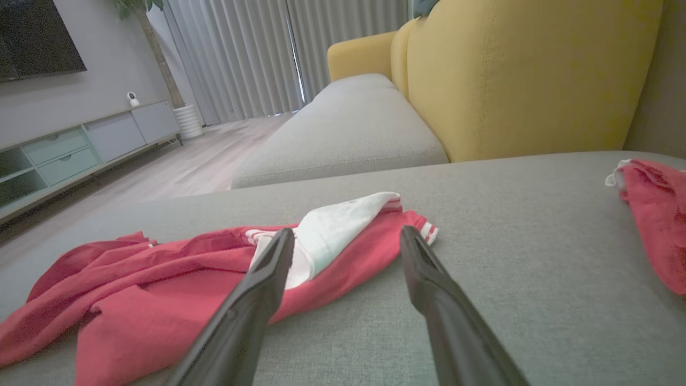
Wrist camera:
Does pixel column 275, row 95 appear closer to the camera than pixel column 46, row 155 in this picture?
no
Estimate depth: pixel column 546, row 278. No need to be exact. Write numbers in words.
eight inches
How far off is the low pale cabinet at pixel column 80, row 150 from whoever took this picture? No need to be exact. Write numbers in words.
seventy-four inches
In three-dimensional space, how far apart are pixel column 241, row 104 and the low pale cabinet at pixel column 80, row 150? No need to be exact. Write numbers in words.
eighty-five inches
